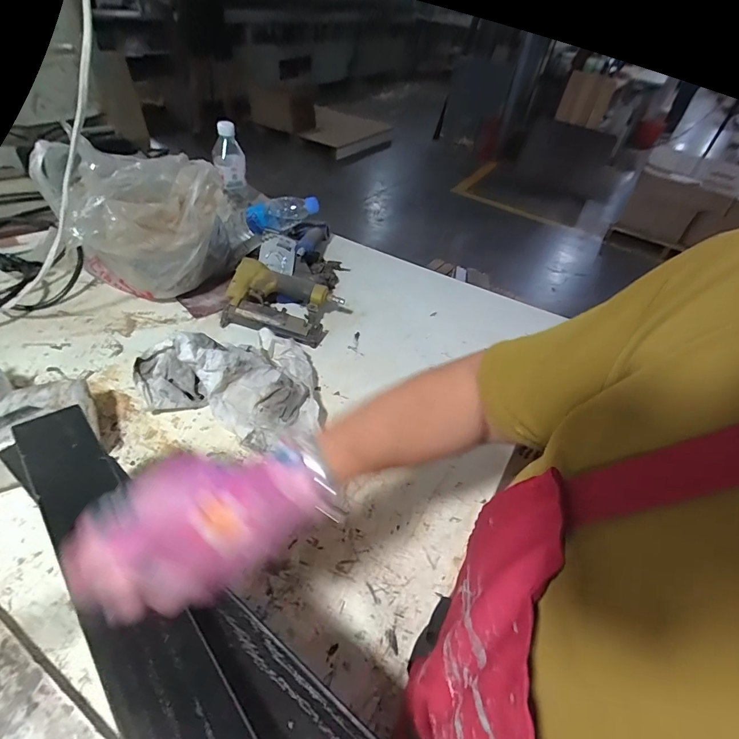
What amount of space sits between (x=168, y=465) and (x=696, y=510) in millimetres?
276

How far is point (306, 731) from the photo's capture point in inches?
9.06

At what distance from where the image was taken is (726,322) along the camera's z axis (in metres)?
0.180

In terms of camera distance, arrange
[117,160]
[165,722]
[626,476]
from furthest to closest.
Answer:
1. [117,160]
2. [165,722]
3. [626,476]

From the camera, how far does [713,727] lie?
135mm

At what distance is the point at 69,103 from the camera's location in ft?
3.699

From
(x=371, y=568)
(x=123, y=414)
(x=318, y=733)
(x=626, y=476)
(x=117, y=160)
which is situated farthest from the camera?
(x=117, y=160)

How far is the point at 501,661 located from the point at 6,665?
1.401ft

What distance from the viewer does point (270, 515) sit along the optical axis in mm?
239

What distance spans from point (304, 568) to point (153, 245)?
0.555m

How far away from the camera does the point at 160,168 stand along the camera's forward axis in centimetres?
70.0

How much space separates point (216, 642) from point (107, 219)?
65.1cm

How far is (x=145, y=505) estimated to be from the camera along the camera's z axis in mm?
229

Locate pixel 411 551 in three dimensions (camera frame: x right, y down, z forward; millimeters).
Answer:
(48, 210, 466)

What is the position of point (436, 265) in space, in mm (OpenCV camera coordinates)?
(335, -522, 2046)

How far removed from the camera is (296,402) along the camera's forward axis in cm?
59.3

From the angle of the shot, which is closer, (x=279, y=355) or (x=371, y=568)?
(x=371, y=568)

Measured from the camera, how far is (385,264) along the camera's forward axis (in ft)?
3.109

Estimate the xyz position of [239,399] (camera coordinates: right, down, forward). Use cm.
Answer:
(-18.8, 4.3, 58.4)

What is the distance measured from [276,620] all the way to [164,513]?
247 millimetres

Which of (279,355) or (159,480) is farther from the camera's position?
(279,355)

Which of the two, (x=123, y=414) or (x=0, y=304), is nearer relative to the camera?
(x=123, y=414)

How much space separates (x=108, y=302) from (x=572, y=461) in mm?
819
